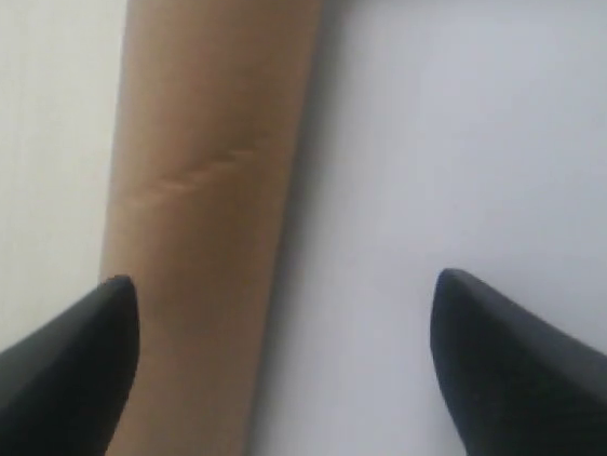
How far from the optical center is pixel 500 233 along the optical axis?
0.425ft

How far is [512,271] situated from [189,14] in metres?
0.10

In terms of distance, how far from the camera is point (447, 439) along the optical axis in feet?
0.46

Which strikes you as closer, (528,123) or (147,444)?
(528,123)

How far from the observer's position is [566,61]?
11.8 cm

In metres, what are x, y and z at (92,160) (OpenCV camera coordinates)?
(-0.102, -0.032, 0.252)

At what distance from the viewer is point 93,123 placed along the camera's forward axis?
0.820 feet

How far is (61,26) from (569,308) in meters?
0.27

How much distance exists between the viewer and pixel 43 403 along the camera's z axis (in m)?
0.08

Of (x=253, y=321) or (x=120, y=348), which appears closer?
(x=120, y=348)

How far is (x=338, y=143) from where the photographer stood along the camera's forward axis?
0.16 m

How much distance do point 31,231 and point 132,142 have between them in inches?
7.78

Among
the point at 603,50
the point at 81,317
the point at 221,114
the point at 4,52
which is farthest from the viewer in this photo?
the point at 4,52

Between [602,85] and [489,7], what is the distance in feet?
0.11

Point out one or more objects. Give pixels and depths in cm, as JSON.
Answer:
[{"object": "pale counter", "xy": [40, 174], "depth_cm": 29.3}, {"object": "shallow white plastic tray", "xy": [460, 152], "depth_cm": 13.5}, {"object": "long brown cardboard tube", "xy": [213, 206], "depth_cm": 14.2}]

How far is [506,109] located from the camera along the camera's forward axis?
12.7cm

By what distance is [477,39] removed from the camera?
130 millimetres

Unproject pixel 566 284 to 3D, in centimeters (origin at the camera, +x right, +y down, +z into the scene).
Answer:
(5.8, 1.2, 12.1)
